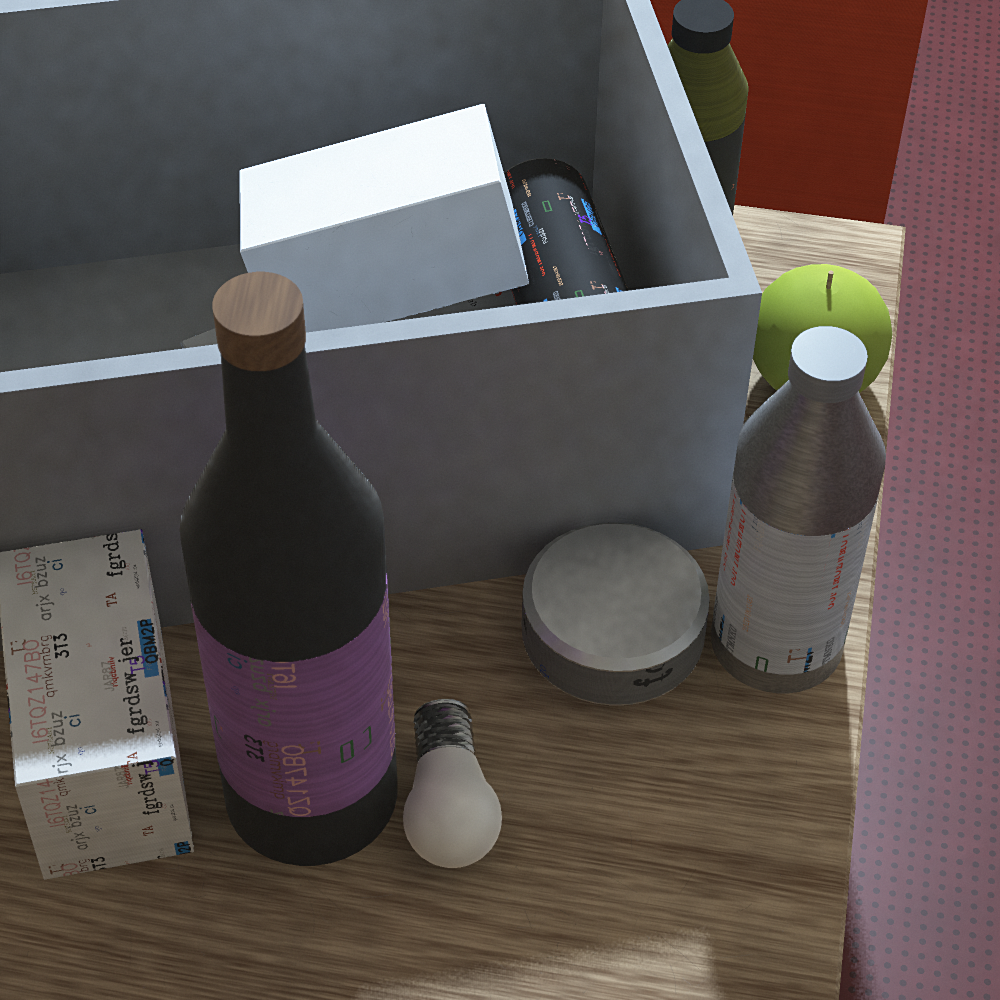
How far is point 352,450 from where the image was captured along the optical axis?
3.029 ft

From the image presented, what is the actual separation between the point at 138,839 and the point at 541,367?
26.3 cm

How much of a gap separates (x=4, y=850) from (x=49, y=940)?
5.0cm

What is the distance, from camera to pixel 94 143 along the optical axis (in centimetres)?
108.4

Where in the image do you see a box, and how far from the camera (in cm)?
(386, 222), 96.0 cm

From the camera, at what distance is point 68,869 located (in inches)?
35.57

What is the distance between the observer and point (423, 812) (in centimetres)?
88.7

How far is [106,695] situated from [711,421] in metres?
0.293

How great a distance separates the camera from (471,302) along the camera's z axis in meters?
1.073

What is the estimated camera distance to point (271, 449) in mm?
738

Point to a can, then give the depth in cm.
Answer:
[614, 613], 95.6 cm

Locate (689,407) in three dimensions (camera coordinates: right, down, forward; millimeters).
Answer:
(84, -41, 944)

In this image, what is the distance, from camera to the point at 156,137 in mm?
1088

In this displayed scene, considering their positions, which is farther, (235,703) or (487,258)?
(487,258)

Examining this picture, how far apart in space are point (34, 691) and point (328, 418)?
16.7 cm

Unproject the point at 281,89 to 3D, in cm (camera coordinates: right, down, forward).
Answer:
(-11.1, -20.9, 108.0)

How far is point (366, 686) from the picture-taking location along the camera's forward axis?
2.735 ft

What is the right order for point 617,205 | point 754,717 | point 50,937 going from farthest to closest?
point 617,205 > point 754,717 > point 50,937

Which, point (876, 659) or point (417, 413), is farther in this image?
point (876, 659)
